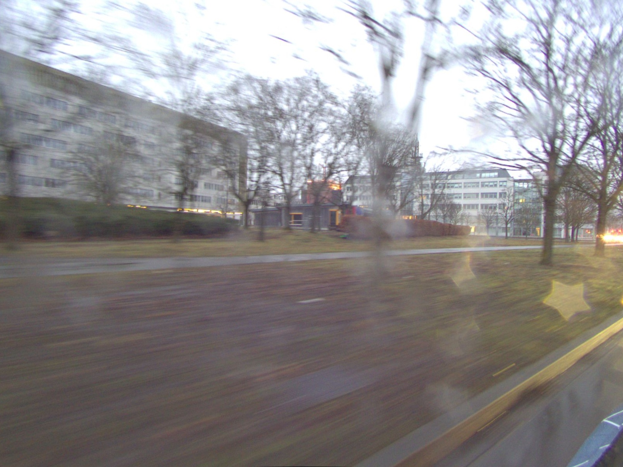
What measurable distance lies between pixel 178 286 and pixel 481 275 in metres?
7.65

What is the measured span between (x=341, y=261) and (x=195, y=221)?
1862 centimetres

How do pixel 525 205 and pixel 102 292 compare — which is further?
pixel 525 205

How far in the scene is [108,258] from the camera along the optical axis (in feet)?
39.4

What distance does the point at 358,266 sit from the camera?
11312 mm

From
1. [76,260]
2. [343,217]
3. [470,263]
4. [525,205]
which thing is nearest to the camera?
[76,260]

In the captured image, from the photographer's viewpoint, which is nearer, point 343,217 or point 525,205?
point 343,217

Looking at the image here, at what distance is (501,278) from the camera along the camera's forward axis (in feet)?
33.0

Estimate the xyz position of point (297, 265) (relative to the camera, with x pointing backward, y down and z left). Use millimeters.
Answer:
(-11173, 904, 395)

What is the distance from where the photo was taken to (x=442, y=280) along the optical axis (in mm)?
9228

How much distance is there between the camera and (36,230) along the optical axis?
63.4 ft

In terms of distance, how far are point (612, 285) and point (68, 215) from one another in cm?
2439

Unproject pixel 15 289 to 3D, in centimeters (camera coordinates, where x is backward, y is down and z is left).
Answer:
(-652, 92, 505)

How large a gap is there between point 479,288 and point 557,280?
3.10 m

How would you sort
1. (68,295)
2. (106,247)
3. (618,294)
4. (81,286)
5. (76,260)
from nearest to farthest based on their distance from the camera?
(68,295) < (81,286) < (618,294) < (76,260) < (106,247)

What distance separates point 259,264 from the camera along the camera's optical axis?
36.3 feet

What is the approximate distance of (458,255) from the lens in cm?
1752

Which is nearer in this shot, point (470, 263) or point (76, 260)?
point (76, 260)

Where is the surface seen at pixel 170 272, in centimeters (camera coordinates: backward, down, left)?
(-919, 90, 337)

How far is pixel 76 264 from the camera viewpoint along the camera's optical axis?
9804 mm

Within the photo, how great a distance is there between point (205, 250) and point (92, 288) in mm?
8632

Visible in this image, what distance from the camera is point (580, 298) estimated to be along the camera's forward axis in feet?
24.9

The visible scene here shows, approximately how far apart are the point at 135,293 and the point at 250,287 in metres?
2.12
